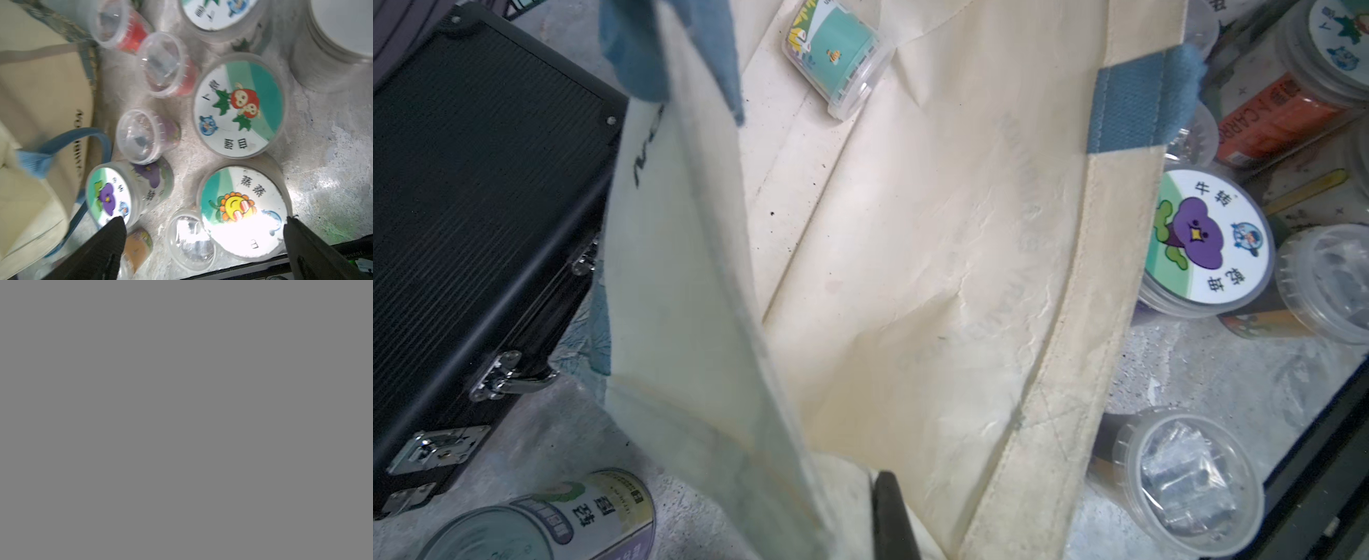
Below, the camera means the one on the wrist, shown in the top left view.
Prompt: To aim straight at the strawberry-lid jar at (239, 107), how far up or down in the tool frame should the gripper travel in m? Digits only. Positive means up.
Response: +0.05

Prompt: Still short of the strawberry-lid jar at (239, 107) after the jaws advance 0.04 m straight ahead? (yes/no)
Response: yes

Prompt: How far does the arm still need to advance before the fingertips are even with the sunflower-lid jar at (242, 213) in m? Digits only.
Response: 0.03

